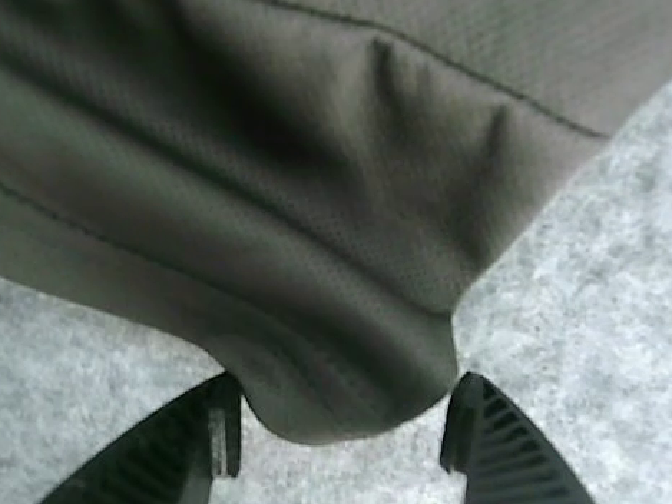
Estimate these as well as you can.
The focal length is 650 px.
Query: Point (172, 360): more than 8.2 centimetres from the lens or not? (Y/N)
Result: Y.
Query: What's the distance from my viewpoint to point (505, 500) in centimetres? Reply in plain English.
Result: I'd estimate 9.3 centimetres.
Query: What is the depth value of point (516, 434) in centimetres? Reply in plain English.
Result: About 10.8 centimetres.
Query: What's the camera-distance offset of point (368, 478) beyond point (111, 458) in centimetres? Reply in plain English.
Result: Something like 4.1 centimetres.
Query: how about point (59, 403), is it farther than 30 centimetres from the camera
(Y/N)
Result: N.
Query: In the actual world, point (172, 360) is how far from point (59, 403) in centimetres? Reply in plain English.
Result: approx 2.7 centimetres
Query: Find the depth of point (612, 362). I need it in centimetres. Reply in plain English.
Result: It's about 13.1 centimetres away.
